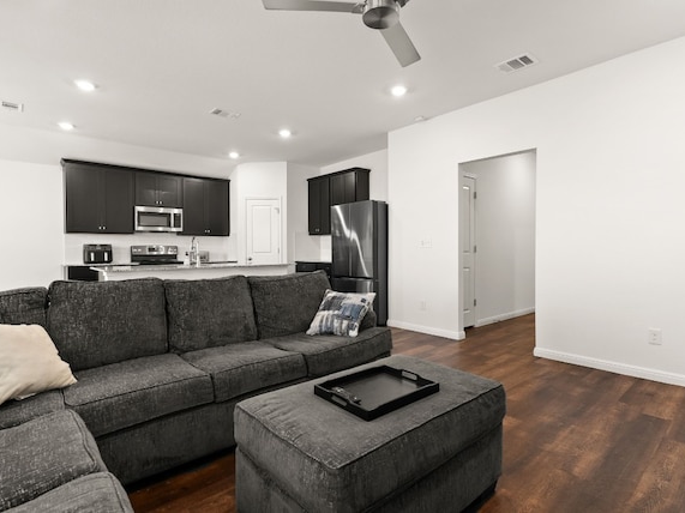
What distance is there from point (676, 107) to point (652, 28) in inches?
25.5

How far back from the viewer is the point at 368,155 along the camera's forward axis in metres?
6.28

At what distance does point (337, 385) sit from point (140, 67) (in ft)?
10.6

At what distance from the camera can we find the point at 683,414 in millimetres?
2460

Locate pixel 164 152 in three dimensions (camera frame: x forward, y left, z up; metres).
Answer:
(5.90, 2.85, 1.67)

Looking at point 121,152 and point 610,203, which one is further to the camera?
point 121,152

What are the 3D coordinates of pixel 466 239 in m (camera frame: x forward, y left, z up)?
(4.97, -1.64, 0.23)

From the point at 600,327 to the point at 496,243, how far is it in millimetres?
2413

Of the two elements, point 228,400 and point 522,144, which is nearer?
point 228,400

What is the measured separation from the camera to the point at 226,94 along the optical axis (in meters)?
3.83

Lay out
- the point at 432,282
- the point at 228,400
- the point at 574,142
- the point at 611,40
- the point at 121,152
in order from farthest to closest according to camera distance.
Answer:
the point at 121,152 → the point at 432,282 → the point at 574,142 → the point at 611,40 → the point at 228,400

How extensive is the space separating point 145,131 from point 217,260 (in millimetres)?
2739

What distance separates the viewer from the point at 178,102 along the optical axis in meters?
4.01

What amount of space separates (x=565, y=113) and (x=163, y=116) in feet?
14.3

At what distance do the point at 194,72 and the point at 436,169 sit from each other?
9.37 ft

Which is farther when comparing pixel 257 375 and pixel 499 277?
pixel 499 277

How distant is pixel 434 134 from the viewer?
460cm

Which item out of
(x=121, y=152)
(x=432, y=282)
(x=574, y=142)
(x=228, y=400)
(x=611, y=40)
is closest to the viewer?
(x=228, y=400)

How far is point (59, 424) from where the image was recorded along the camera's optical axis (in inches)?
53.4

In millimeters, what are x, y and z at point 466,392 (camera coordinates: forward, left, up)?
(1601, -530, -585)

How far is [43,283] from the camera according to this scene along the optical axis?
553 centimetres

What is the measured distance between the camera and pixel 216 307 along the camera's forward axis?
2548 millimetres

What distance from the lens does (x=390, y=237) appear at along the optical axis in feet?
17.1
